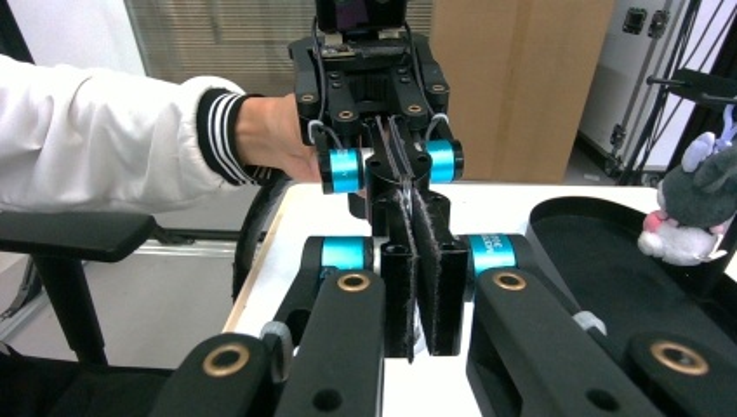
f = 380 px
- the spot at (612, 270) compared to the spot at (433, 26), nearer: The spot at (612, 270).
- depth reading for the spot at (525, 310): 0.061m.
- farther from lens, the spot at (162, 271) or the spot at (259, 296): The spot at (162, 271).
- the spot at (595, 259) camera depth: 0.416m.
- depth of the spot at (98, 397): 0.437m.
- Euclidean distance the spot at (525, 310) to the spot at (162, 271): 1.566m.
